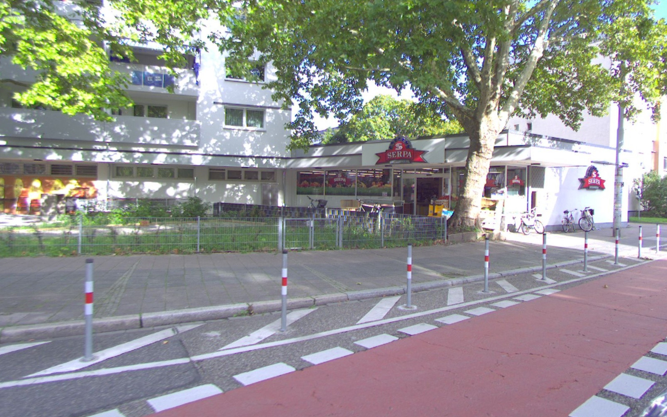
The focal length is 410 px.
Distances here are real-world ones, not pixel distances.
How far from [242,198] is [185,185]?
10.7 ft

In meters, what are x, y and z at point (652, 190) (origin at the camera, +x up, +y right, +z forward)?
(1.52, 27.40, 35.31)

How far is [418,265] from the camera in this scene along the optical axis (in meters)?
9.25

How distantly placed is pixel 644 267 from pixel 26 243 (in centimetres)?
1500

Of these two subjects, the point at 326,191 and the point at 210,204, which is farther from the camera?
the point at 326,191

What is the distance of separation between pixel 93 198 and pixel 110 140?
3123 mm

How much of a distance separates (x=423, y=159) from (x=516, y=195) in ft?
14.4

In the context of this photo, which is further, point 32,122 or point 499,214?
point 32,122

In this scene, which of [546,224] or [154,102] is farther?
[154,102]

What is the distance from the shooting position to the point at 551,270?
9.48 m

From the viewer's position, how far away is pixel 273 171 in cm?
2551

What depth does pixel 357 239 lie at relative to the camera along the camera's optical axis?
12.0 metres

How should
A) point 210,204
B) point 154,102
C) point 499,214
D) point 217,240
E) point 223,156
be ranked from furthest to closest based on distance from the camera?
point 154,102, point 223,156, point 210,204, point 499,214, point 217,240

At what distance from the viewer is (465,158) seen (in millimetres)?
16976

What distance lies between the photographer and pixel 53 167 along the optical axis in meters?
26.5

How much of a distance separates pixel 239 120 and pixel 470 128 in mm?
15117

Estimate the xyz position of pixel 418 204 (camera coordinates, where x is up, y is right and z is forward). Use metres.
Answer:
(0.24, 4.94, 23.93)

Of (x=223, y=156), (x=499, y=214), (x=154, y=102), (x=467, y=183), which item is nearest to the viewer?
(x=467, y=183)

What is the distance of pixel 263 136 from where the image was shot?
81.3ft

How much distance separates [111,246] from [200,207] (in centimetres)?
1063

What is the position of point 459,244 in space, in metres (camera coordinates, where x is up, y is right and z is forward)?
(-1.08, 3.91, 12.81)

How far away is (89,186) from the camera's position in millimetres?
22093

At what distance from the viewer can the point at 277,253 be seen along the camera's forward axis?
1019 centimetres
